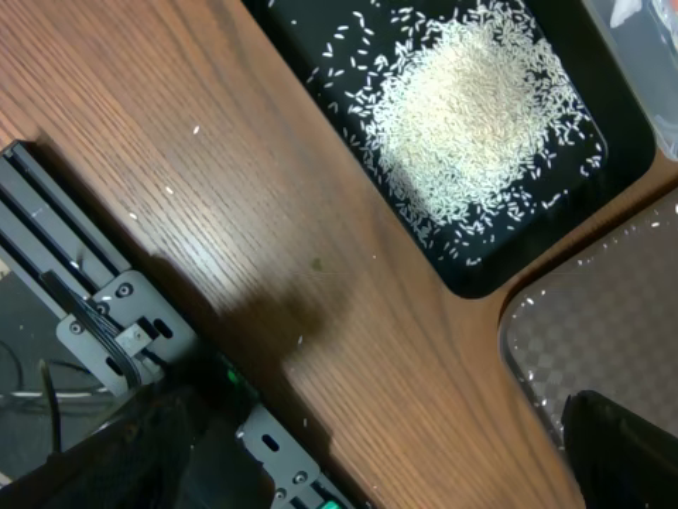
**Question:** What's the camera depth reading for the spot at [245, 331]?
(A) 7 in
(B) 14 in
**Answer:** (B) 14 in

**Question:** What is the direct line distance between the spot at [47, 176] and the spot at [245, 331]?
(A) 13 in
(B) 6 in
**Answer:** (B) 6 in

**Question:** How far into the scene is the spot at [139, 159], counting from the camera?
(A) 13 in
(B) 21 in
**Answer:** (A) 13 in

**Question:** Along the viewing direction, how far away is the spot at [47, 176]?
(A) 52 in
(B) 25 in
(C) 6 in
(D) 12 in
**Answer:** (D) 12 in

**Question:** How far is it from the spot at [640, 174] over to the spot at [139, 159]?
(A) 45 in
(B) 8 in
(C) 25 in
(D) 14 in
**Answer:** (D) 14 in

**Question:** How far do you reckon the spot at [126, 311] is from the spot at [671, 68]?
(A) 31 in
(B) 16 in
**Answer:** (B) 16 in

